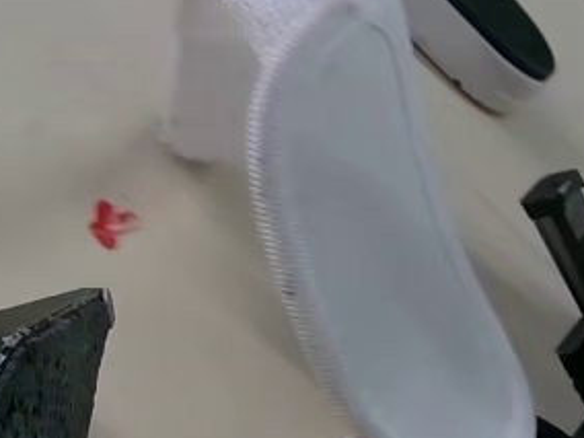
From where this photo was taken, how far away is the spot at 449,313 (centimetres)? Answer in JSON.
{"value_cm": 12.3}
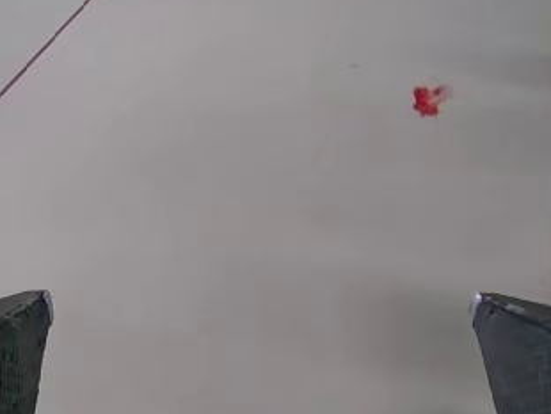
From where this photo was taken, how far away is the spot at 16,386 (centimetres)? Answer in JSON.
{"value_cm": 8.1}
